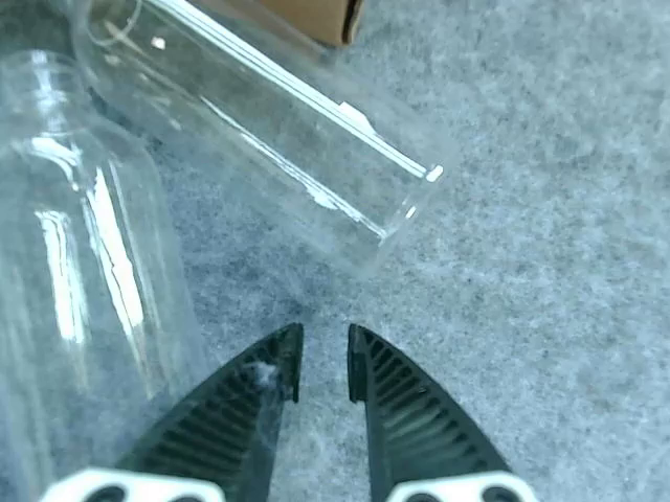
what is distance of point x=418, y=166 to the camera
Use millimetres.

140 millimetres

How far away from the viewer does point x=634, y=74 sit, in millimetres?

151 millimetres

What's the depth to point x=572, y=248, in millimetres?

143 millimetres

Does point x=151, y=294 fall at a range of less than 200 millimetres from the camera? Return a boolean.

true

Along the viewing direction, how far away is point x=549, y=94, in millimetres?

147 millimetres

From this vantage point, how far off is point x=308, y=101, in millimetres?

139 millimetres

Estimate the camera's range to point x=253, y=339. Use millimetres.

131 millimetres

